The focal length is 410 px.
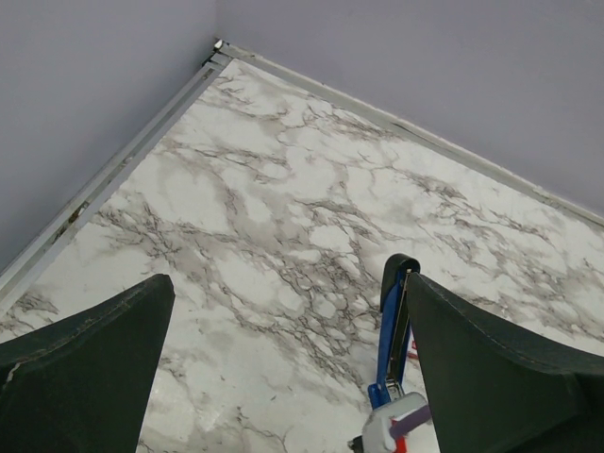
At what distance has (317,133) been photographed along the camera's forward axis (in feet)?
2.073

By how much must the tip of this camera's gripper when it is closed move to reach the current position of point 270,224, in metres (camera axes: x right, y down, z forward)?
(-0.035, -0.024, 0.374)

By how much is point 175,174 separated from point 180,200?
42 mm

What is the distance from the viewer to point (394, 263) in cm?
38.3

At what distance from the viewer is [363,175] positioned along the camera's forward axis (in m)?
0.608

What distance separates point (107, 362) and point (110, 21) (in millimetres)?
469

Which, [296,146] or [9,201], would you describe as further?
[296,146]

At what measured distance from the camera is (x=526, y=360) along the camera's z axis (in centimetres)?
7.1

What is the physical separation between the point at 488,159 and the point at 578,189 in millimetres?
157

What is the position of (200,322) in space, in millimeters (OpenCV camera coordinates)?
(-108, 102, 437)

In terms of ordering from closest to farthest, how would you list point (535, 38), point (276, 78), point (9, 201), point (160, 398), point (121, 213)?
point (160, 398), point (9, 201), point (121, 213), point (535, 38), point (276, 78)

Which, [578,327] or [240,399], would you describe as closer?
[240,399]

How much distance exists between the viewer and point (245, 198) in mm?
537

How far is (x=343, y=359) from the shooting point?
1.482 ft

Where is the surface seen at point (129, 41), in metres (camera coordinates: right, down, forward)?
(-0.210, -0.225, 0.500)

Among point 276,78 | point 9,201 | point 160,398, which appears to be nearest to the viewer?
point 160,398

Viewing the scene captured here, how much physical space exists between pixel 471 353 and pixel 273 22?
67.5 centimetres

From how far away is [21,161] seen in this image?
1.360 feet

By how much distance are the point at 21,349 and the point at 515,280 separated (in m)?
0.607

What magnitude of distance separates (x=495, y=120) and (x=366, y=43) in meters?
0.237

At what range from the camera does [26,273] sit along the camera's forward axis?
0.428m

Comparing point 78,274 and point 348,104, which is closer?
point 78,274

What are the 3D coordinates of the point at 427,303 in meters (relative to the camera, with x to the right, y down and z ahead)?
(0.039, 0.024, 0.124)

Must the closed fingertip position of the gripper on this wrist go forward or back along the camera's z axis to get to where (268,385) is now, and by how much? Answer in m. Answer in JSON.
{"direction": "forward", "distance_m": 0.270}

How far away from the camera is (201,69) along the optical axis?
675 mm

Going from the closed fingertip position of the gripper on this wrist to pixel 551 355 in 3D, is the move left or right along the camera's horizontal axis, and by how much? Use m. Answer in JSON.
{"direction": "right", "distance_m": 0.051}

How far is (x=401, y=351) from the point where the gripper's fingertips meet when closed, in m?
0.301
